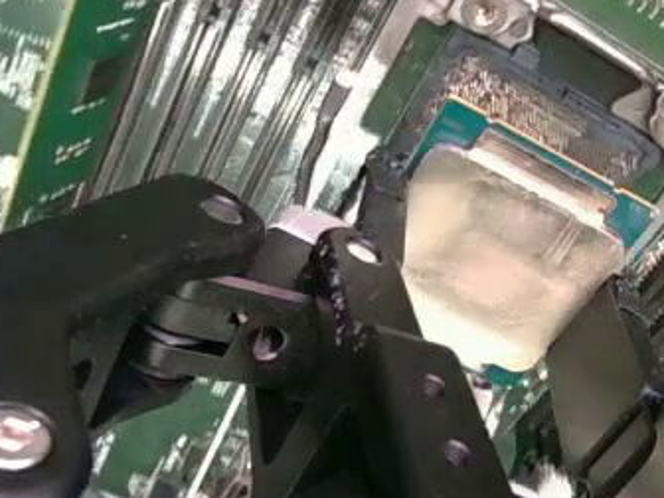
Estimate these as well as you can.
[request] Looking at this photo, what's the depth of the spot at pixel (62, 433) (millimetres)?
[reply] Around 66 mm
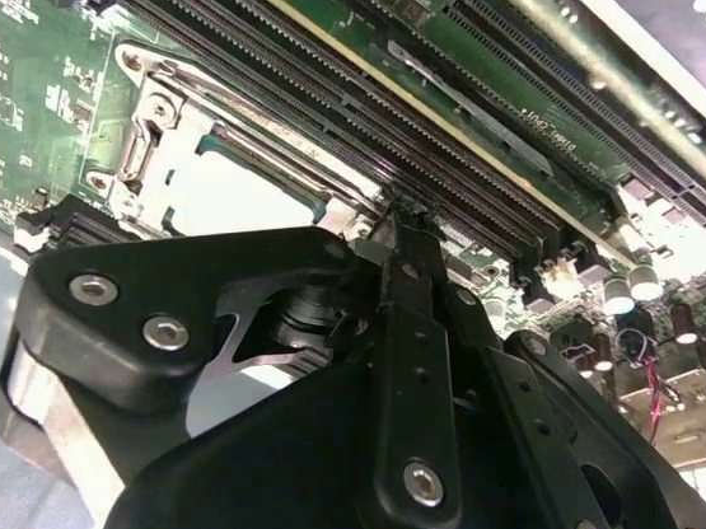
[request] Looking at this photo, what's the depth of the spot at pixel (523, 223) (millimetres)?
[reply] Around 146 mm
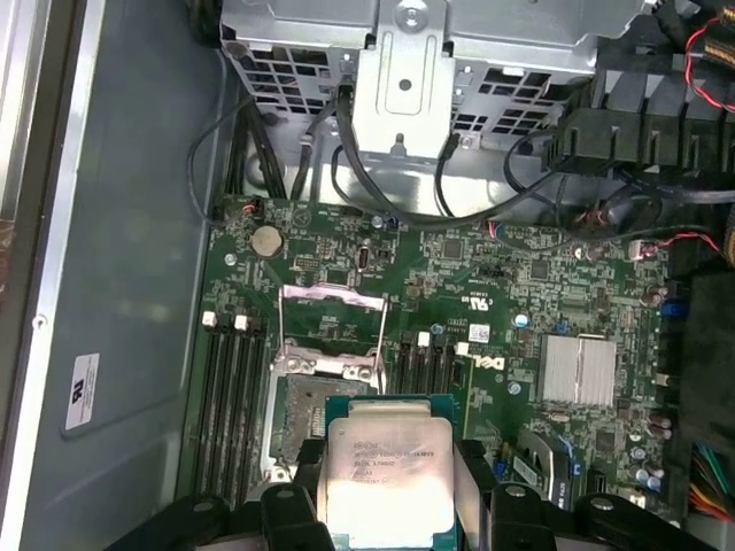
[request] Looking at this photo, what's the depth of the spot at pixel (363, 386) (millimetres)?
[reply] Around 292 mm
